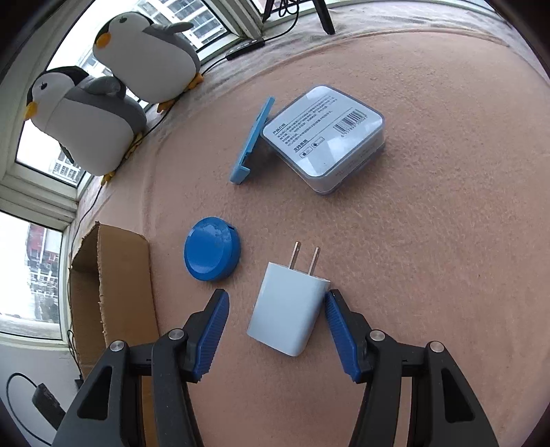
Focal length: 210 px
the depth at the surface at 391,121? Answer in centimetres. 13.0 centimetres
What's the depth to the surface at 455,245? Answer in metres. 0.097 metres
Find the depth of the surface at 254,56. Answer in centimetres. 22.8 centimetres
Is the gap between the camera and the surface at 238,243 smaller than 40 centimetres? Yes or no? Yes
